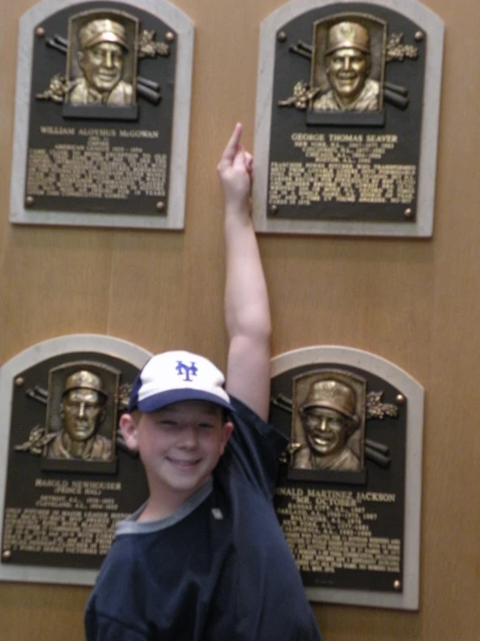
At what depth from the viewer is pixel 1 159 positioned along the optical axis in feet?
9.64

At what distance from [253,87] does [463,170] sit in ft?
2.12

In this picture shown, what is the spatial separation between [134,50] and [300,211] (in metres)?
0.67

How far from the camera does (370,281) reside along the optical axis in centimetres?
281

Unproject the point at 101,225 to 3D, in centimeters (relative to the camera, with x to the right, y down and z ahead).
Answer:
(-40, -28, 290)

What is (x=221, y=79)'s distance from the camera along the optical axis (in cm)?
289

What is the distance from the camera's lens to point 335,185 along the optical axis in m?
2.79

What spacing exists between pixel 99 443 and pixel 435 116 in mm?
1323

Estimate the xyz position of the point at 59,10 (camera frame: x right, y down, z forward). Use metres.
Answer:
(-0.53, -0.91, 2.93)

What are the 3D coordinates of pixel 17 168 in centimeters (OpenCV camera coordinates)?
(-65, -44, 291)

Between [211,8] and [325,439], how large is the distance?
1.29 m

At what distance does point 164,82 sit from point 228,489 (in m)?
1.20

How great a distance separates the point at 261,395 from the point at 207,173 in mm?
675

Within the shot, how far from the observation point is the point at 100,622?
89.6 inches

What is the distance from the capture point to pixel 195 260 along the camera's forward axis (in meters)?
2.88

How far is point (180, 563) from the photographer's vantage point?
2334mm

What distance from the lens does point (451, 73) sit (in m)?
2.81

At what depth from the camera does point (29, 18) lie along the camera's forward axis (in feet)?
9.64
